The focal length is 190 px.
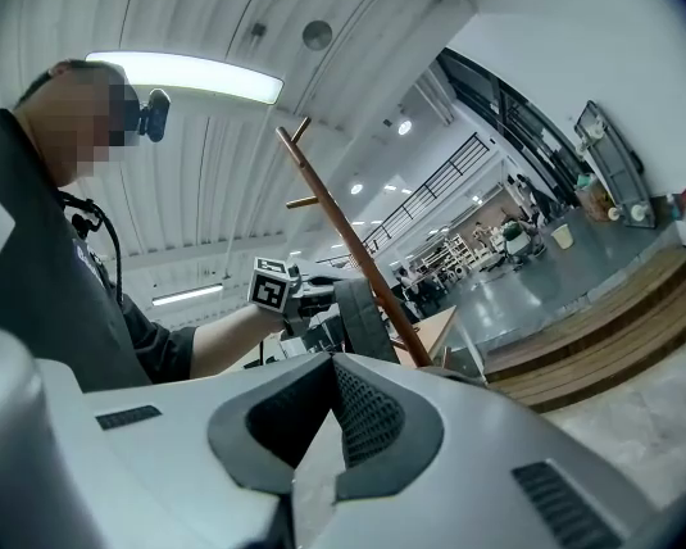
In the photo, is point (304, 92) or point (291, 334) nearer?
point (291, 334)

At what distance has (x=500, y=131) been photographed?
3.306 meters

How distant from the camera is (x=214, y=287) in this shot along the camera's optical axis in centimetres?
291.1

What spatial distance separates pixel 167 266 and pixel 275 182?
202.7 cm

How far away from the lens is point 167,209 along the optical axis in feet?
5.099

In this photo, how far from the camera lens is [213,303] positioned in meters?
3.901

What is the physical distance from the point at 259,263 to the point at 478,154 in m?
6.894

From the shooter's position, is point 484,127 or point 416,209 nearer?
point 484,127

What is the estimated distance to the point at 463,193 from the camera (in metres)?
5.247

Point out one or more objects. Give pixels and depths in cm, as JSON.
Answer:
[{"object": "rack", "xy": [354, 249], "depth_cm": 40.7}]

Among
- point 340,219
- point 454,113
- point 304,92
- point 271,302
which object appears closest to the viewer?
point 271,302

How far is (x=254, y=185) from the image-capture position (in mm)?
1991

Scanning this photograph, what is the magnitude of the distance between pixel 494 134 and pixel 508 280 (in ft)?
12.652

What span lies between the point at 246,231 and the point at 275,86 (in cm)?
210.6

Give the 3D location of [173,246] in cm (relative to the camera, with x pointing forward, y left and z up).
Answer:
(204.9, 223.1, 33.6)

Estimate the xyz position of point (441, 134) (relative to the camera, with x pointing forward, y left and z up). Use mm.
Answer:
(4849, -3128, 4339)

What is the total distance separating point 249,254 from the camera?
10.378 ft

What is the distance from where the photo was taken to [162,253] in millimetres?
1950
